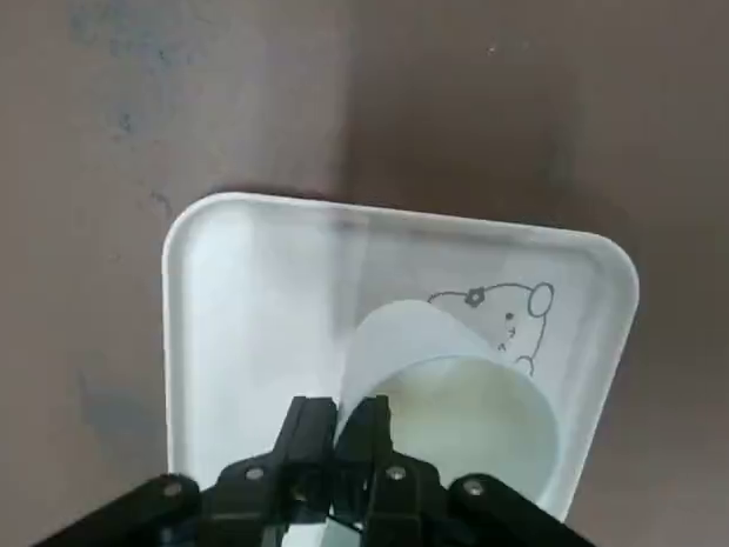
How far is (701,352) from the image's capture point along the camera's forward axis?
235mm

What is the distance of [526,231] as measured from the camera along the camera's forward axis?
20.9 centimetres

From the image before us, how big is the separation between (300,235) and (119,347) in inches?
4.31

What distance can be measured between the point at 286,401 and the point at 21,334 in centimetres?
13.4

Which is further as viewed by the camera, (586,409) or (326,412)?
(586,409)

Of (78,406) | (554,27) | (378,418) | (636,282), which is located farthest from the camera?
(78,406)

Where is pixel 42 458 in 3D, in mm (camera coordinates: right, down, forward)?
(-176, 101, 248)

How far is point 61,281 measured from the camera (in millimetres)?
216

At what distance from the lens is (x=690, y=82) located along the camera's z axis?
7.59 inches

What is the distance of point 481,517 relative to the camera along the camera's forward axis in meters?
0.090

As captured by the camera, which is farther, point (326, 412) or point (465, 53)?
point (465, 53)

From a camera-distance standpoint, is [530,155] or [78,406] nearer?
[530,155]

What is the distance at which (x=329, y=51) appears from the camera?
0.612 feet

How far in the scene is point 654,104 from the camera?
19.5cm

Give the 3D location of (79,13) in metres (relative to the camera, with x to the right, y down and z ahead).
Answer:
(-0.112, -0.102, 0.181)

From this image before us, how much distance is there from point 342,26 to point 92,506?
28.6 centimetres

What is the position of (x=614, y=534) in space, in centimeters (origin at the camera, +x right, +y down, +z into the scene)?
(15.4, 16.1, 27.4)

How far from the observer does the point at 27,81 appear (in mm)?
188

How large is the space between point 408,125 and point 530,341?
0.124 meters

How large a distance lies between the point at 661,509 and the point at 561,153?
0.746 ft

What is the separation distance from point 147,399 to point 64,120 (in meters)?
0.138

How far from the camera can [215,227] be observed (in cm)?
20.6

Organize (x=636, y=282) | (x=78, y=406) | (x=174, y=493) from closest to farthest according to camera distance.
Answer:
(x=174, y=493) → (x=636, y=282) → (x=78, y=406)
